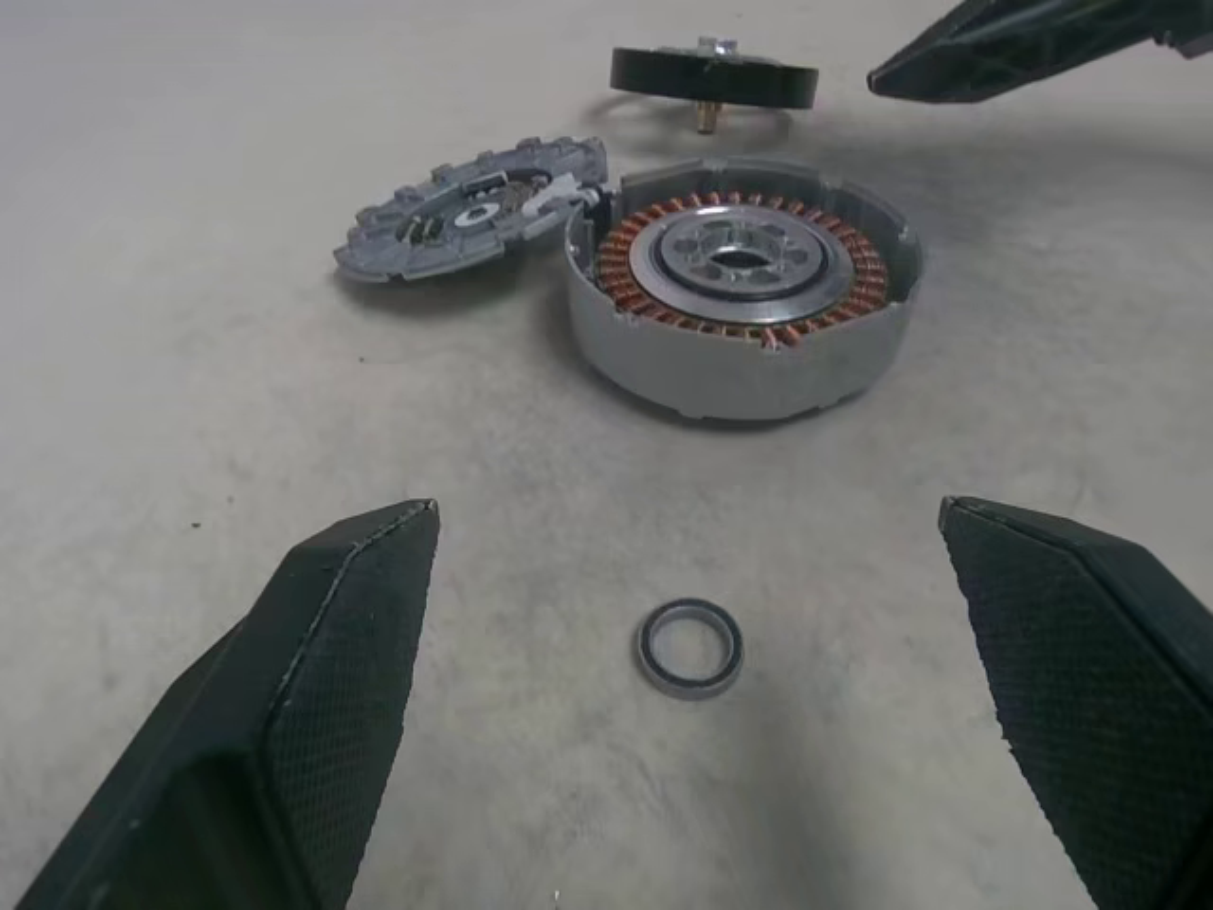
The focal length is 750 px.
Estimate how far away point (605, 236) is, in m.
0.213
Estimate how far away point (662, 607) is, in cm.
14.7
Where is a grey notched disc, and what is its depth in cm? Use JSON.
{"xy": [452, 222], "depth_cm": 23.8}
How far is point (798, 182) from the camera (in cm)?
21.9
